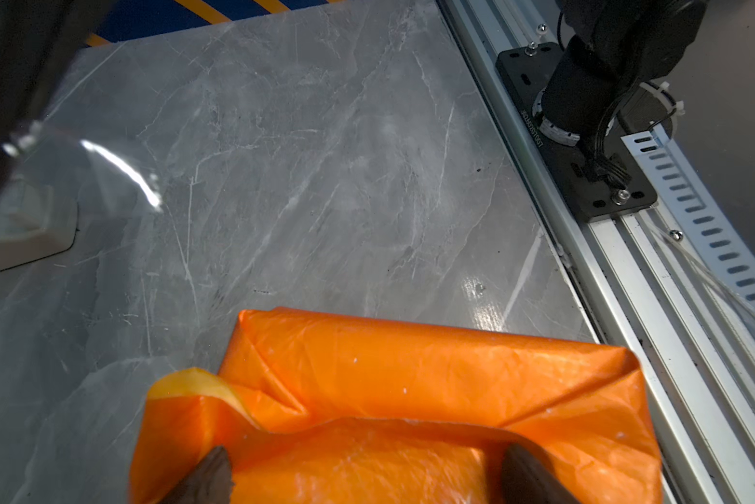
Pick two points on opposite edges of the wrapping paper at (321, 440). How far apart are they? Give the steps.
Physical size ≈ 14.4 cm
Edge pixels: (138, 441), (654, 440)
Size in pixels = √((654 - 138)² + (441 - 440)²) = 516 px
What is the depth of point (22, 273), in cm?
27.5
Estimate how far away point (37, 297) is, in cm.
26.5
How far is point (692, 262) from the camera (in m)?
0.256
